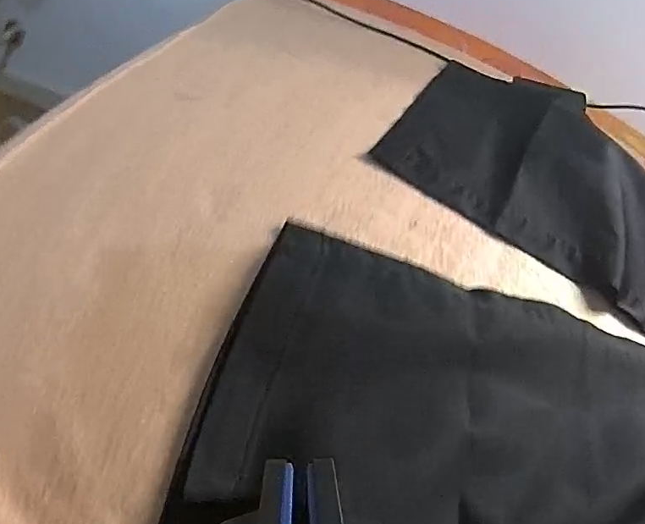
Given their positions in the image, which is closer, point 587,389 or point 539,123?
point 587,389

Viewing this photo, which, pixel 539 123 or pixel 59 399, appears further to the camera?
pixel 539 123

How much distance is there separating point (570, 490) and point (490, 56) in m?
0.437

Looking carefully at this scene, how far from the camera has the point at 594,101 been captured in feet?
1.649

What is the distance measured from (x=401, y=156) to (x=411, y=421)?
0.168 meters

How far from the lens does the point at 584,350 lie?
0.218 m

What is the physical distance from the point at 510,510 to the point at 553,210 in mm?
188

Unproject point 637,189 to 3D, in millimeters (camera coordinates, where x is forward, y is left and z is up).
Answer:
(305, -212, 56)

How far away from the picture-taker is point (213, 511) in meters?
0.139

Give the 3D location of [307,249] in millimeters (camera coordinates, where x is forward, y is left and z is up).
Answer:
(220, 6, 5)

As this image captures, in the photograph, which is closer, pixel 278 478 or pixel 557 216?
pixel 278 478

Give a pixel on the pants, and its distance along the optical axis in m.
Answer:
(521, 421), 0.187 m

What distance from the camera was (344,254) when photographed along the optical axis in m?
0.224

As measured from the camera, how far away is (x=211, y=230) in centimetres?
22.1

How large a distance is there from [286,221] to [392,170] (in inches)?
3.23

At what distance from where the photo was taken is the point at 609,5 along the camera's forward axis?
43.0 centimetres

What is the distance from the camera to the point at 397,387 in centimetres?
18.3

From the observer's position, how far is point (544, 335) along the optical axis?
21.7cm
